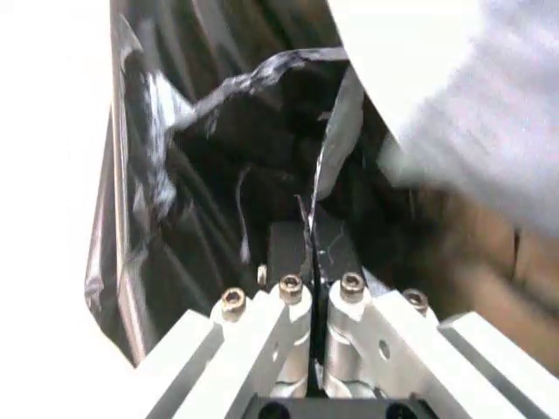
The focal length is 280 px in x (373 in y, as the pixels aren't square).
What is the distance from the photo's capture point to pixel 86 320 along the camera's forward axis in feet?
0.665

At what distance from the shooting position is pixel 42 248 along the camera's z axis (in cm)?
18.5

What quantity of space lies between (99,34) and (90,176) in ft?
0.228

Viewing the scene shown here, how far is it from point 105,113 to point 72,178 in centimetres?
3.9

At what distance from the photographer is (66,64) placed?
0.176m

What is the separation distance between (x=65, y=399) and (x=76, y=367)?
0.019 m

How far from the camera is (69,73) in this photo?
0.582 feet

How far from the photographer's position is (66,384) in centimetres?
20.3

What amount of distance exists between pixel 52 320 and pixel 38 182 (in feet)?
0.236

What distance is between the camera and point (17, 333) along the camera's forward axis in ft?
0.614

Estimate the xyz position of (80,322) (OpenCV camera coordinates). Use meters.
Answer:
(-0.140, 0.060, 0.201)

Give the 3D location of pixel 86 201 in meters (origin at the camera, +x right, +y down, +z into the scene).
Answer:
(-0.130, -0.005, 0.192)

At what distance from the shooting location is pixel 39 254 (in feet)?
0.608

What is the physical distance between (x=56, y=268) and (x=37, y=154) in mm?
58

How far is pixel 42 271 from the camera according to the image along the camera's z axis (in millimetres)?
187

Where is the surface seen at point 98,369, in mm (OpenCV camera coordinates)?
(-134, 89, 210)

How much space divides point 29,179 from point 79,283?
5.9cm

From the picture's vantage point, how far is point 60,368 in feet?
0.657
